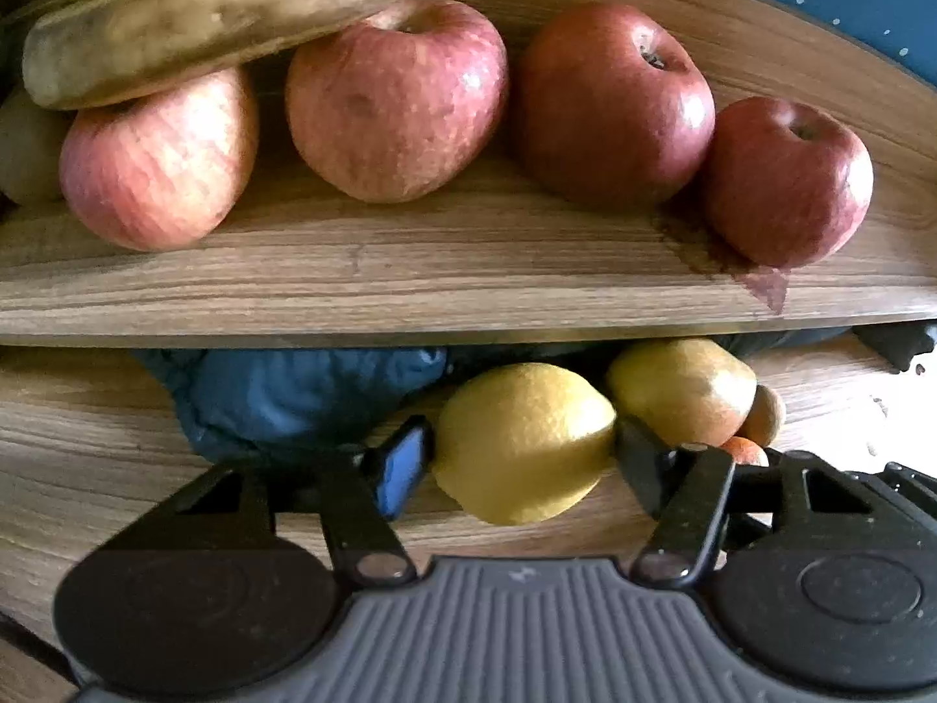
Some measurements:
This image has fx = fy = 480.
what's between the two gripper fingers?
a yellow lemon

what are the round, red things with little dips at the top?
apples

How far apart, point to point, are the object at (682,387) and the raised wooden tray at (493,274)? Use centimetres. Roughly is fine. Spell it out.
Eight centimetres.

Quick check: width of the yellow lemon at (523,440)? Use centimetres. Roughly is fine. Spell it out.
Five centimetres.

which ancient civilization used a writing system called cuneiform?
the sumerians of mesopotamia used cuneiform.

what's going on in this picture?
a black and grey gripper is closing around a yellow fruit on a wooden surface, with several red apples on a raised wooden board and some dark blue fabric nearby.

